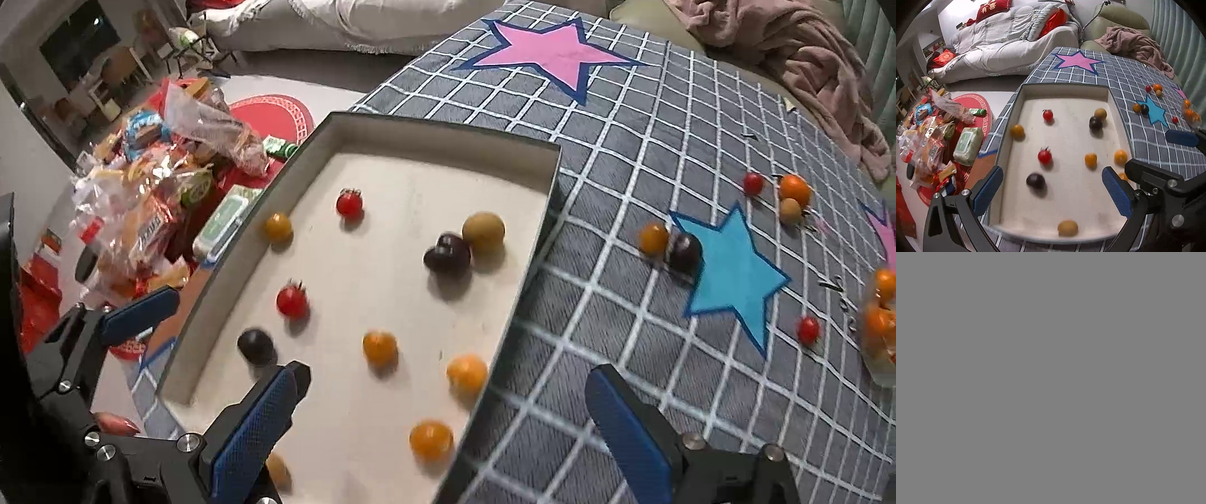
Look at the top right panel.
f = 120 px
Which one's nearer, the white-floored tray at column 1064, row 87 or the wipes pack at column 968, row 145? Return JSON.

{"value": "white-floored tray"}

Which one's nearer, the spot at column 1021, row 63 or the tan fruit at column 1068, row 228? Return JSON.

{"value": "tan fruit at column 1068, row 228"}

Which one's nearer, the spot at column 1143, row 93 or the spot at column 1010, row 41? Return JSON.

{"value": "spot at column 1143, row 93"}

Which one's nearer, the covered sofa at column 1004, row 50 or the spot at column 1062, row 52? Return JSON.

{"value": "spot at column 1062, row 52"}

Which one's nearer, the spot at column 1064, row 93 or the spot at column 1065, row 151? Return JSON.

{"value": "spot at column 1065, row 151"}

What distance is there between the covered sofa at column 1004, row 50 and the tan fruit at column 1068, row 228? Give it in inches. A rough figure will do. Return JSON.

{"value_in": 50}

